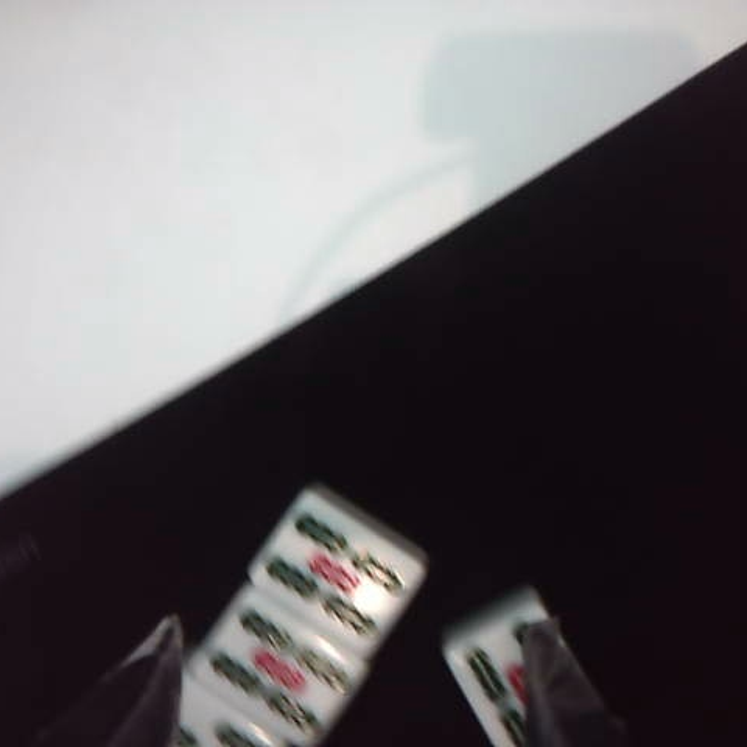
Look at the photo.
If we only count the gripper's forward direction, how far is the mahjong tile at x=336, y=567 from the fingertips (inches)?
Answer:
roughly 3.6 inches
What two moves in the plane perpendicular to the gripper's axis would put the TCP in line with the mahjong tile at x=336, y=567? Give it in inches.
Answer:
0.6 inches to the left, 2.9 inches down
